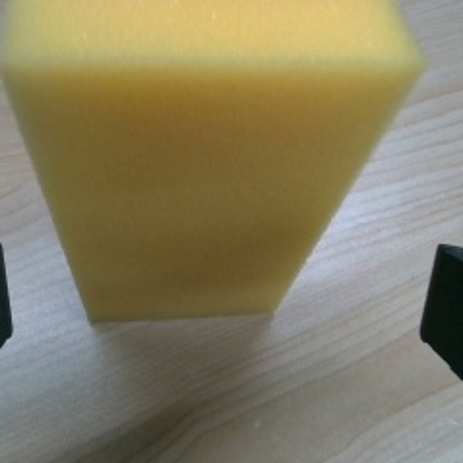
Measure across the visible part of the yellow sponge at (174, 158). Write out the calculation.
Real size: about 6.7 cm
Edges: (31, 158), (367, 158)
Size in pixels = 367 - 31 = 336 px
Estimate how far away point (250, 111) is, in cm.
7.3
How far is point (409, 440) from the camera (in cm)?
13.8
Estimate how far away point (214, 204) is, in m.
0.10
